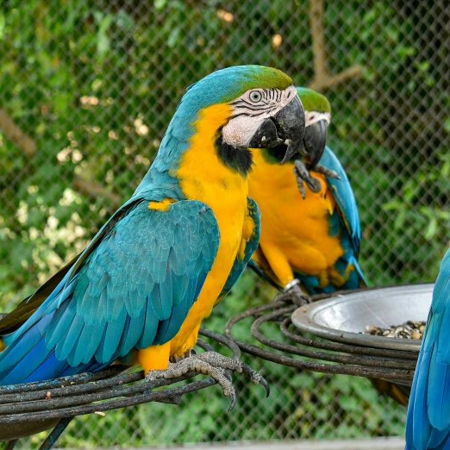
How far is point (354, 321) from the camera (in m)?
2.29
